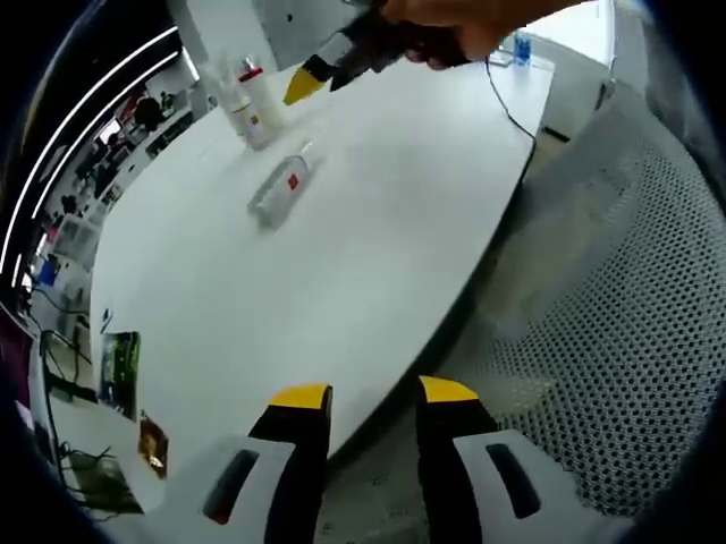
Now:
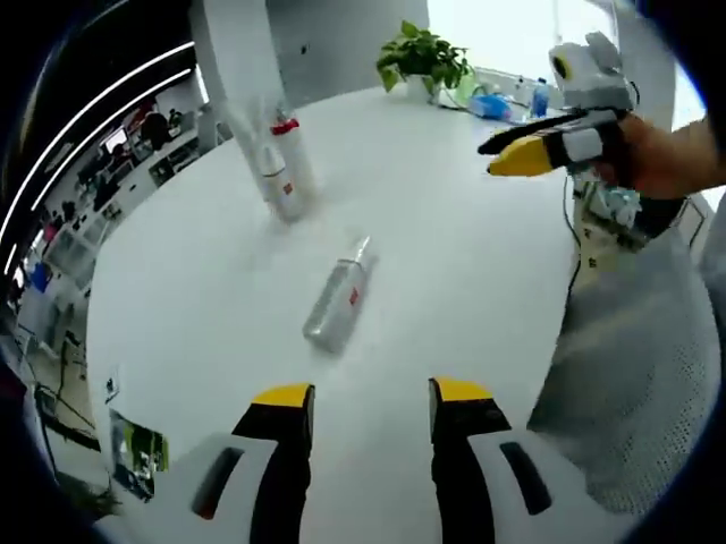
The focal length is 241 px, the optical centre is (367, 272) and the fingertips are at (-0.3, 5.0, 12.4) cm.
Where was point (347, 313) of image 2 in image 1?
[287, 195]
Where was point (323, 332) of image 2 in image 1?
[266, 207]
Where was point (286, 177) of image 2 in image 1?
[252, 111]
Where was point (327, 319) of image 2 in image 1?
[267, 198]
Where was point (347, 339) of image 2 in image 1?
[287, 217]
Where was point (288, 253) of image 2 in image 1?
[254, 169]
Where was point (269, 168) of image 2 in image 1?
[237, 105]
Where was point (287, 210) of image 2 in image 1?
[256, 138]
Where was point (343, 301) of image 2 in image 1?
[283, 185]
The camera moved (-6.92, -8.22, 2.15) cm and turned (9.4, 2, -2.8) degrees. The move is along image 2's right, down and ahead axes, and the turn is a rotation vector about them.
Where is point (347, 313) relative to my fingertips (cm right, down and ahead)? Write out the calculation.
In image 1: (287, 195)
Lens distortion: too large to triangulate
Depth by eye ≈ 21.3 cm
Right of the camera = (x − centre x) × depth ÷ focal length = (347 − 367) × 21.3 ÷ 241 = -1.8 cm
Down from the camera = (y − centre y) × depth ÷ focal length = (313 − 272) × 21.3 ÷ 241 = 3.6 cm
From the fingertips = (right, down, depth) − fingertips = (-1.8, 3.6, 21.3) − (-0.3, 5.0, 12.4) = (-1.5, -1.4, 8.9) cm
Between the fingers? no
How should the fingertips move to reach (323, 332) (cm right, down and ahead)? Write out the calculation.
In image 1: (266, 207)
Lens distortion: too large to triangulate
Depth by eye ≈ 19.0 cm
Right of the camera ≈ -3.5 cm
Down from the camera ≈ 4.9 cm
From the fingertips = (right, down, depth) − fingertips = (-3.5, 4.9, 19.0) − (-0.3, 5.0, 12.4) = (-3.2, -0.1, 6.6) cm
Between the fingers? no
